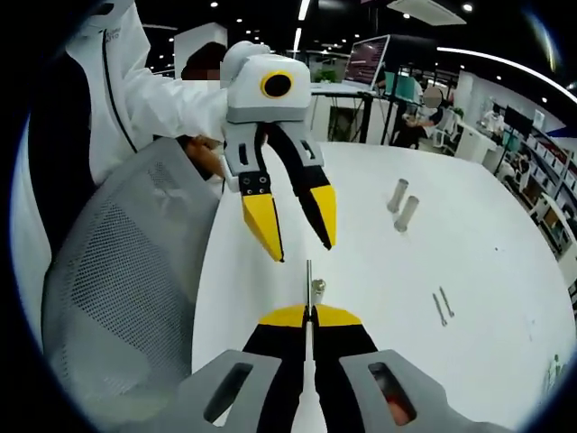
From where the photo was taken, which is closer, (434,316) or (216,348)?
(216,348)

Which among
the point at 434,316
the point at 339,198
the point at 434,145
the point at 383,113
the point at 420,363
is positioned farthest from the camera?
the point at 434,145

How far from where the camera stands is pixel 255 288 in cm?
22.4

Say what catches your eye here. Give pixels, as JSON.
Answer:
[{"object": "mesh chair", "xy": [117, 298]}]

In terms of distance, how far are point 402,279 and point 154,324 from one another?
0.33 meters

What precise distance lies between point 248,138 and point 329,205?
3.49 inches

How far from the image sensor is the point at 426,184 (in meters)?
0.42

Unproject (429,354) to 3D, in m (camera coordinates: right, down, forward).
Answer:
(0.158, 0.162, 0.151)

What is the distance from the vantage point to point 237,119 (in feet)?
0.48

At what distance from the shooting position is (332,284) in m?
0.23

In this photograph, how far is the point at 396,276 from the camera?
0.24 metres

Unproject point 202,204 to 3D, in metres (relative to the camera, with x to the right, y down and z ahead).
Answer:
(-0.175, -0.030, 0.311)

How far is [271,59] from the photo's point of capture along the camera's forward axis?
0.365 ft

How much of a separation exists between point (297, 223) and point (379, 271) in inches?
5.76

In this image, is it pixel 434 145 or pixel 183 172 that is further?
pixel 434 145

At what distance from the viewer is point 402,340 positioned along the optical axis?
0.562ft

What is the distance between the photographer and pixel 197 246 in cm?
28.3

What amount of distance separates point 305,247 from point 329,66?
5.52m
